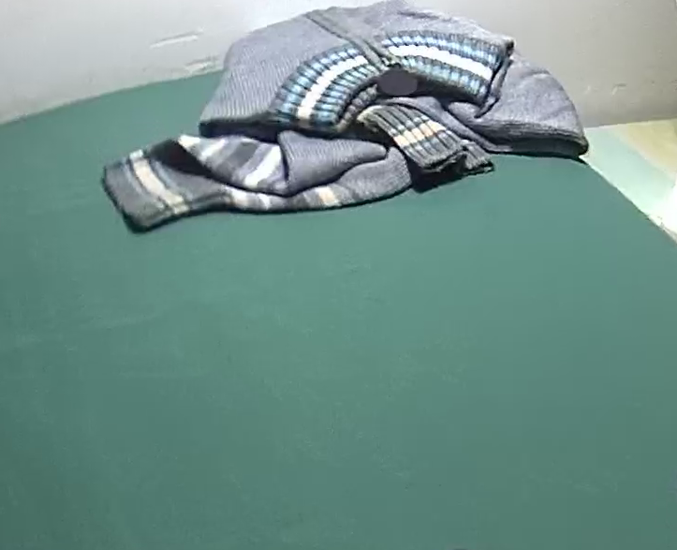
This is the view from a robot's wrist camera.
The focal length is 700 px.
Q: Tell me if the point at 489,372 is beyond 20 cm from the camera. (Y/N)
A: Y.
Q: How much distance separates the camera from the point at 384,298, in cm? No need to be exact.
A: Maybe 36 cm.
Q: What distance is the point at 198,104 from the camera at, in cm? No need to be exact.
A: Roughly 53 cm from the viewpoint.
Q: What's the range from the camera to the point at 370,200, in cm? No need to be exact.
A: Estimated at 43 cm.
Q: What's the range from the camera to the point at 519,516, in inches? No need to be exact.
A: Close to 10 in.
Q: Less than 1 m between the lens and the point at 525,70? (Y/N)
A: Y.
